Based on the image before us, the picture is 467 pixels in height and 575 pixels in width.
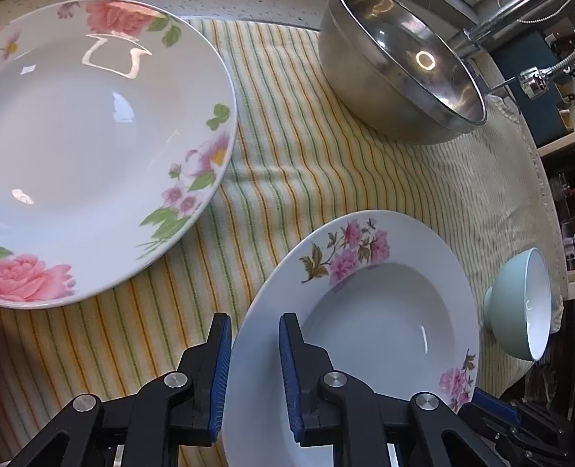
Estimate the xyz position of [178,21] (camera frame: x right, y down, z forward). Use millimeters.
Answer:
(-59, -124, 135)

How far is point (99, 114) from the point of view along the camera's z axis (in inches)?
5.16

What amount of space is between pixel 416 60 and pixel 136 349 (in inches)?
11.49

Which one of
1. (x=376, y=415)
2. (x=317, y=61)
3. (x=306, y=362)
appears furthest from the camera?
(x=317, y=61)

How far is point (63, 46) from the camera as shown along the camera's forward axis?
0.116 metres

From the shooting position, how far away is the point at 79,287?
0.090 metres

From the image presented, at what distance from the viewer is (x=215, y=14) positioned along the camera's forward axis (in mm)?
231

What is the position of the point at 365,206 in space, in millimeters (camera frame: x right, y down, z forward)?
(52, -18, 197)

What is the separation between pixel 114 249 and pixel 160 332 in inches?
1.85

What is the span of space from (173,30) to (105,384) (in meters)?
0.192

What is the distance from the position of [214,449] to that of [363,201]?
0.173m

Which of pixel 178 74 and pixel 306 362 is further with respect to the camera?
pixel 178 74

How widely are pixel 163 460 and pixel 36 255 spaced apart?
9.9 centimetres

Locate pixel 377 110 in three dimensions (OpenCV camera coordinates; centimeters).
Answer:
(6.0, -7.9, 17.8)

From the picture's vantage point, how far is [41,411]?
90mm

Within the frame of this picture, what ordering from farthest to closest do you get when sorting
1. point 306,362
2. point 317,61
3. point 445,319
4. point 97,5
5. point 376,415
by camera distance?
point 317,61 → point 445,319 → point 97,5 → point 306,362 → point 376,415

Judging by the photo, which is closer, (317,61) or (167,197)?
(167,197)

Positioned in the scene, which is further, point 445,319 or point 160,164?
point 445,319

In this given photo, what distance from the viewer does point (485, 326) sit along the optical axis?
25.0 cm

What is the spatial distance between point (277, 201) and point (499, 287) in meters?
0.227

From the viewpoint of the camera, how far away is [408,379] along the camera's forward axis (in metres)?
0.178

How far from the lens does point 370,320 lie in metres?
0.170

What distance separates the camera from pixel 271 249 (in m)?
0.161
